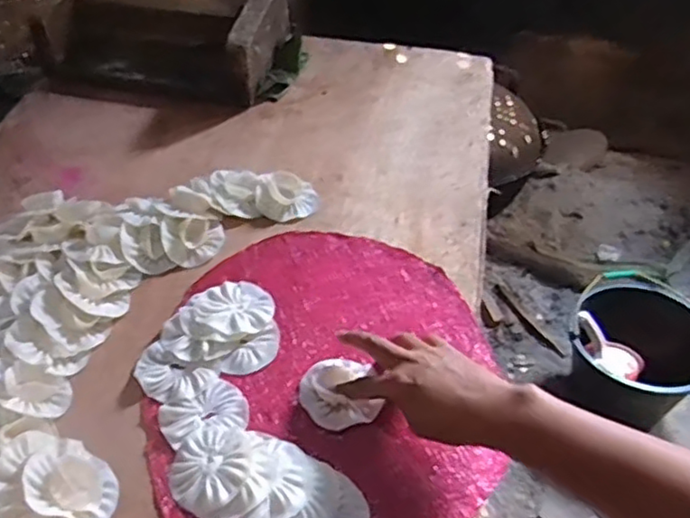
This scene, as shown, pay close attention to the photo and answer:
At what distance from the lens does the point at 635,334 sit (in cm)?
162.6

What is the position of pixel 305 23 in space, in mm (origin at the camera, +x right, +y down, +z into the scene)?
(-133, -765, 2142)

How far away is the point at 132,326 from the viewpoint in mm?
651

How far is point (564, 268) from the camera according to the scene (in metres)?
1.998

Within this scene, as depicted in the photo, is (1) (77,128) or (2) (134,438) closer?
(2) (134,438)

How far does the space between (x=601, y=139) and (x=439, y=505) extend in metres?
1.978

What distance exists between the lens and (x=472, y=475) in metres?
0.557

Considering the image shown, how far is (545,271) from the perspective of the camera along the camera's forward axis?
1.993 m

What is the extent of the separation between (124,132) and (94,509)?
0.519m

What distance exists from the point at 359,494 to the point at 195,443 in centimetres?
14.7

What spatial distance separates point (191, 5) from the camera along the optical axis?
5.036 ft

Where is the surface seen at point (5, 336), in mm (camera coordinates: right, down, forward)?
(-320, 73, 592)

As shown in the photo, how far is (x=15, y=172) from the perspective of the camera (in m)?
0.798

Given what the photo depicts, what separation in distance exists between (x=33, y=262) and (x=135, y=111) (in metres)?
0.309

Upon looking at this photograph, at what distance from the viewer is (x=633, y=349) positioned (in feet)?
5.358

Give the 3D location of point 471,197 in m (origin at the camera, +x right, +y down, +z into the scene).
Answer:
(0.150, -0.073, 0.797)

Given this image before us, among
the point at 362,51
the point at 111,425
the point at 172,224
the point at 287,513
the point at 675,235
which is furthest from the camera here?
the point at 675,235

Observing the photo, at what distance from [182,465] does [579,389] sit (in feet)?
4.747

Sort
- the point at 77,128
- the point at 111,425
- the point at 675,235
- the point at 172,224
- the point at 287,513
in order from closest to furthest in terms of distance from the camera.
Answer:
the point at 287,513 → the point at 111,425 → the point at 172,224 → the point at 77,128 → the point at 675,235

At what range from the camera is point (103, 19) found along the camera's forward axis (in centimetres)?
94.3

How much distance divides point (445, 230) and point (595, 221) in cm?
152.7

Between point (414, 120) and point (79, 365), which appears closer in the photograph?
point (79, 365)

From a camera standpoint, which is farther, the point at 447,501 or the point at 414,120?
the point at 414,120
